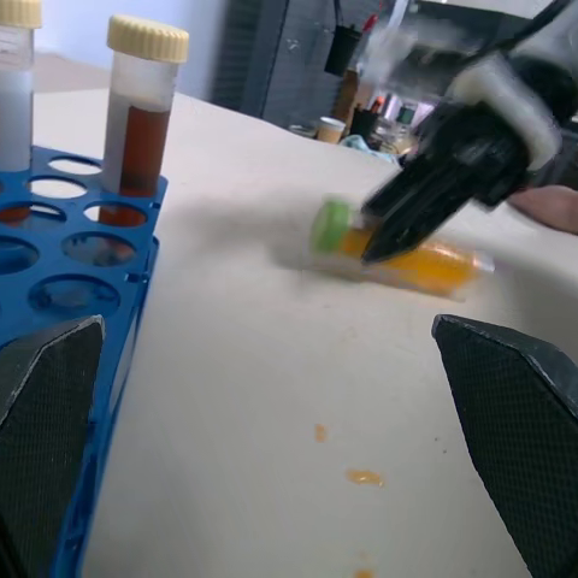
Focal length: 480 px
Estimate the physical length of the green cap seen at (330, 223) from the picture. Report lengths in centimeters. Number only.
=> 3.5
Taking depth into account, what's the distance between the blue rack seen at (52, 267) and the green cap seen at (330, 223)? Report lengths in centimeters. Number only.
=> 19.1
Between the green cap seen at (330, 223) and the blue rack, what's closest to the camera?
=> blue rack
